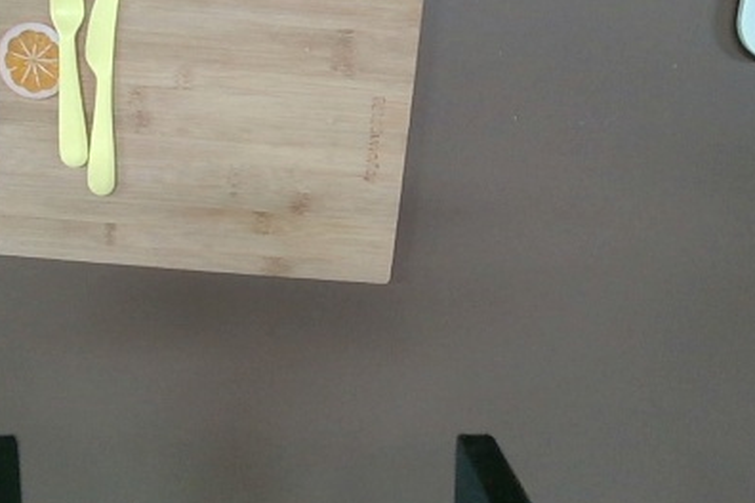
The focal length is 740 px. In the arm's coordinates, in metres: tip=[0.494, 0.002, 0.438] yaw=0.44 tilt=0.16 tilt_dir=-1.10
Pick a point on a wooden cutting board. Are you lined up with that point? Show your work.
Wooden cutting board: at (262, 86)
Where the gripper would land: (269, 116)
Offset right in the picture ≈ -0.005 m
Offset up in the picture ≈ 0.024 m
Picture right, in the arm's axes = (cos(yaw), sin(yaw)) = (cos(0.44), sin(0.44)) = (0.905, 0.426)
Picture up, in the arm's axes = (-sin(yaw), cos(yaw)) = (-0.426, 0.905)
Move = offset right × picture right + offset up × picture up = -0.005 × (0.905, 0.426) + 0.024 × (-0.426, 0.905) = (-0.015, 0.020) m
New position = tip + move = (0.494, 0.002) + (-0.015, 0.020) = (0.479, 0.022) m
Distance to move = √((-0.015)² + 0.020²) = 0.025 m
Lined up (within 0.02 m)? 0.025 ≥ 0.02, so no
